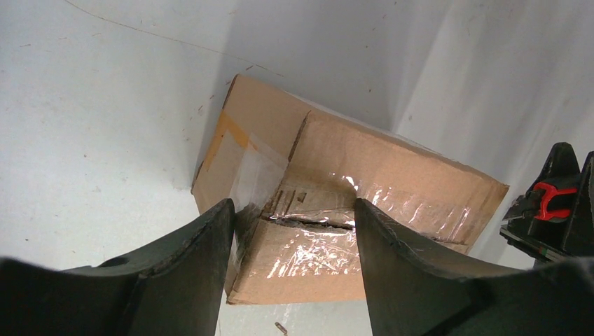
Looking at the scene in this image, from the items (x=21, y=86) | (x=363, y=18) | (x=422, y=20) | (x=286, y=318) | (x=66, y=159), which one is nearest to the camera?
(x=21, y=86)

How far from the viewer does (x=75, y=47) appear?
0.565ft

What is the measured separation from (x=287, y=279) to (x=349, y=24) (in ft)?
0.67

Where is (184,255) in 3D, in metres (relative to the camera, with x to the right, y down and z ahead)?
(-0.032, 0.024, 0.083)

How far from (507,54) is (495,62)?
21 mm

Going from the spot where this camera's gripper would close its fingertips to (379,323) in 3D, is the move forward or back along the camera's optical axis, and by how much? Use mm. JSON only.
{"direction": "back", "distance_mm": 43}

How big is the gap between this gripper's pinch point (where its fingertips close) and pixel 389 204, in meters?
0.05

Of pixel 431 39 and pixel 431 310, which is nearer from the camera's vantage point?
pixel 431 310

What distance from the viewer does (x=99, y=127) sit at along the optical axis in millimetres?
191

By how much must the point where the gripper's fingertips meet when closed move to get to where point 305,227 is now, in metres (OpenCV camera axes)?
(0.005, 0.008, -0.015)

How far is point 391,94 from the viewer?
0.29m

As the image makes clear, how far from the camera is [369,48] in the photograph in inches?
10.29

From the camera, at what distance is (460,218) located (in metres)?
0.19

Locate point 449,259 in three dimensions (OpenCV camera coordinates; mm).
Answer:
(38, 23, 76)

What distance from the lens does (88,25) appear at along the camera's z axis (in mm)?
172

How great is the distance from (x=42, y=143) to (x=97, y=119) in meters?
0.03

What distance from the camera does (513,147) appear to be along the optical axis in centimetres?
42.5

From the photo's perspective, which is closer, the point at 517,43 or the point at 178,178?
the point at 178,178

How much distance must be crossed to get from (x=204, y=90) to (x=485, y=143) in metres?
0.36

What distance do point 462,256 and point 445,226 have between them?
0.395ft

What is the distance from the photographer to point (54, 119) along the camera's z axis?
17.9cm

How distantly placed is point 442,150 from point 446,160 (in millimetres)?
197

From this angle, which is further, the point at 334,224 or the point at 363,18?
the point at 363,18

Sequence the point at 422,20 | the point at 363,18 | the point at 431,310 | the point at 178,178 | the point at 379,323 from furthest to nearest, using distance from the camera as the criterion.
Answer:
the point at 422,20 → the point at 363,18 → the point at 178,178 → the point at 379,323 → the point at 431,310

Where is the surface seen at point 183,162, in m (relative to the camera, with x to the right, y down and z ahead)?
(-0.086, -0.004, 0.223)

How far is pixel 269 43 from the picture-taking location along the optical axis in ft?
0.73

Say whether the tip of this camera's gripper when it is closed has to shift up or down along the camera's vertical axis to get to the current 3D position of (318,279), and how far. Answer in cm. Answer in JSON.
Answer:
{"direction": "down", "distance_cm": 3.8}
